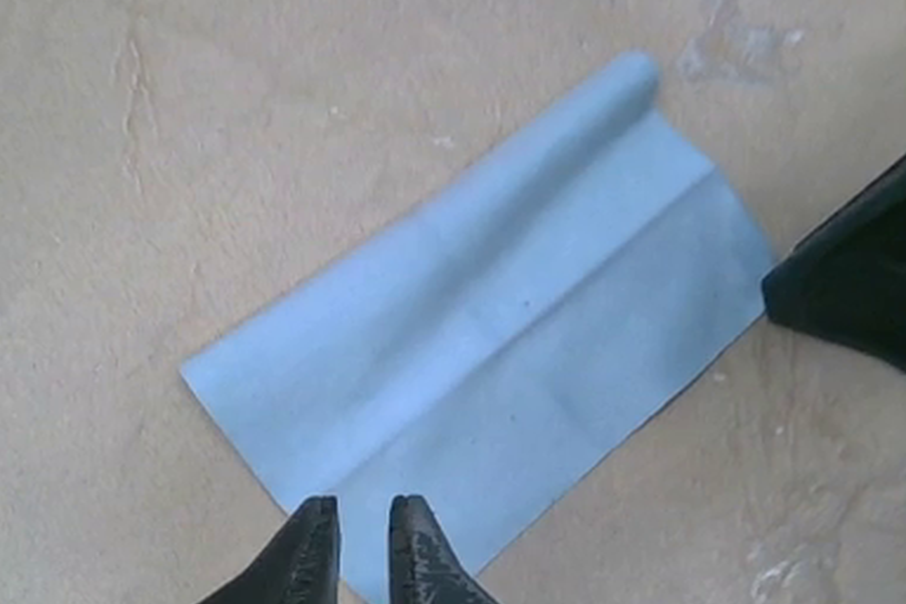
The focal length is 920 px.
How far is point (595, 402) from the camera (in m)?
0.225
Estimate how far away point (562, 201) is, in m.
0.229
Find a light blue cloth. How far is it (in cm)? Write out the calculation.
Pixel: (468, 359)
Edge pixels: (278, 504), (728, 188)
Size in pixels = sqrt((728 - 278)^2 + (504 - 188)^2) = 550 px
Physical size ≈ 13.8 cm
Distance = focal length * physical size / size in pixels = 920 * 13.8 / 550 = 23.1 cm
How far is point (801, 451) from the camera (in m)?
0.229
